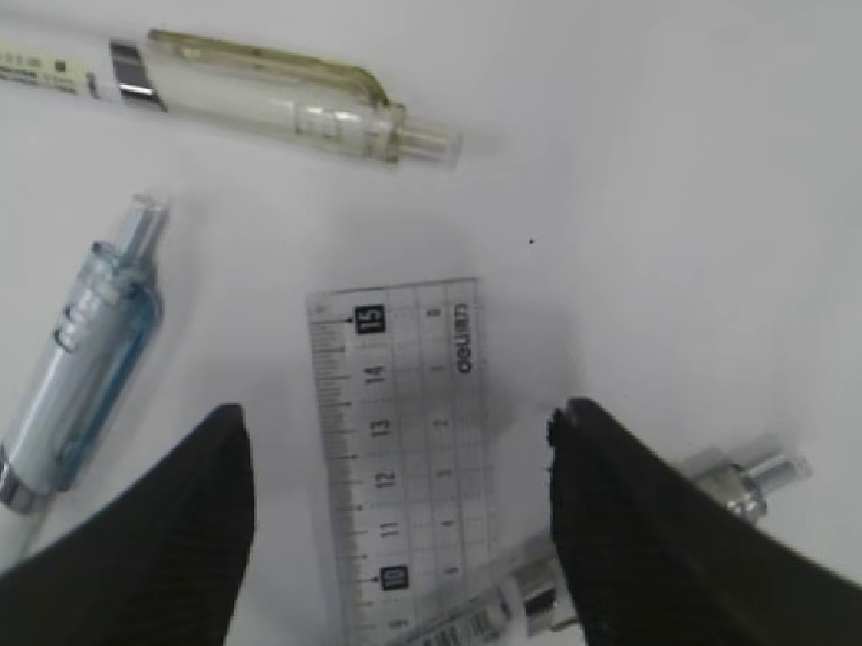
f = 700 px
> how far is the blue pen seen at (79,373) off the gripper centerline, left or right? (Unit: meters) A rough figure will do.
Left by 0.06 m.
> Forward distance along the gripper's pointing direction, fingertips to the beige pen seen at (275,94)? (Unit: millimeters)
Approximately 28 mm.
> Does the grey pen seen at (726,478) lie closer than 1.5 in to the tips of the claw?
Nope.
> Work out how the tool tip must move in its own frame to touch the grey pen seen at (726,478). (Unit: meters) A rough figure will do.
Right by 0.06 m, down by 0.02 m and forward by 0.01 m.
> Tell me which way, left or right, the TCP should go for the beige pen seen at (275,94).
Left.
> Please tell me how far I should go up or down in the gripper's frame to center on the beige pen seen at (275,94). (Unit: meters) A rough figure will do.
Up by 0.05 m.
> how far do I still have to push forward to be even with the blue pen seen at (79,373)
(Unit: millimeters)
Approximately 13 mm.
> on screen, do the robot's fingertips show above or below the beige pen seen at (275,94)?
Below.
